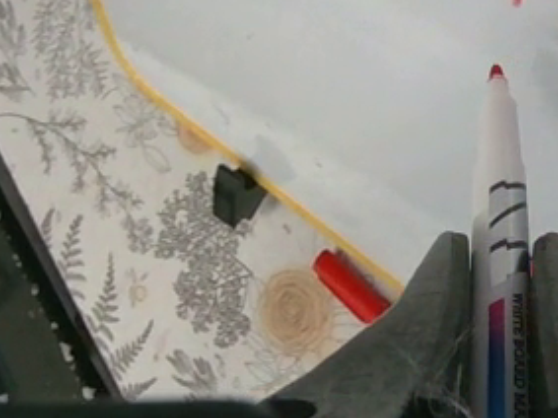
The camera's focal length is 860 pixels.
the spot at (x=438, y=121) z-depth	9.8 in.
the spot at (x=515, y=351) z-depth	4.6 in.
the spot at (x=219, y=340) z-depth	17.2 in.
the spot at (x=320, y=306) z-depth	16.0 in.
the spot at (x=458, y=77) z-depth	9.0 in.
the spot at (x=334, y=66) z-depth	10.9 in.
